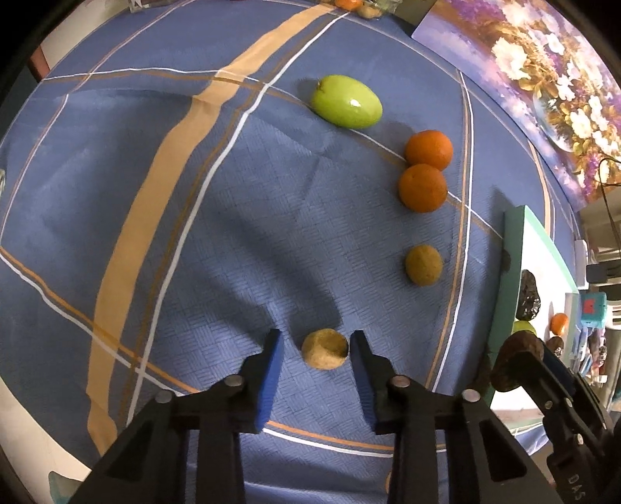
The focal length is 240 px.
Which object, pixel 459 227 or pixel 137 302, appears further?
pixel 459 227

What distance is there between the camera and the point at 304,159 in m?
0.140

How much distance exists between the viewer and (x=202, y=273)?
12.0 cm

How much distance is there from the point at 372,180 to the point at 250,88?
0.116 meters

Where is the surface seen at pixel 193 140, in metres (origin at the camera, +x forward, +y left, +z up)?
(0.122, 0.078, 0.086)

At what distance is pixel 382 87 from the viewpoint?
165 mm

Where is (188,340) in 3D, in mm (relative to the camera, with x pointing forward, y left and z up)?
(115, 69, -38)

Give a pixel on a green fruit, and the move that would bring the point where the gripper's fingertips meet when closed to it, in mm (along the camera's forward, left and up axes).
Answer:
[346,102], offset (-7, -21, 144)

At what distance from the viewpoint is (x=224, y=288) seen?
0.123 metres

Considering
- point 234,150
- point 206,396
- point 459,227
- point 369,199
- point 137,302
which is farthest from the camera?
point 459,227

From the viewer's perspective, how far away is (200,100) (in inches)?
4.88

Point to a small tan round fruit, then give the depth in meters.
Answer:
(325, 348), 0.115 meters

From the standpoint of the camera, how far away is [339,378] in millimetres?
134

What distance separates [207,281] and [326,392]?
0.313ft

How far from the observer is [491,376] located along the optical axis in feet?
0.351

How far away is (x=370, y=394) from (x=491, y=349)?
164 millimetres

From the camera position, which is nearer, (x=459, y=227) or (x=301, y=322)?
(x=301, y=322)

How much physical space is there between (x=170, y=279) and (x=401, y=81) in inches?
10.61

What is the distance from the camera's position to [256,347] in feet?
0.407
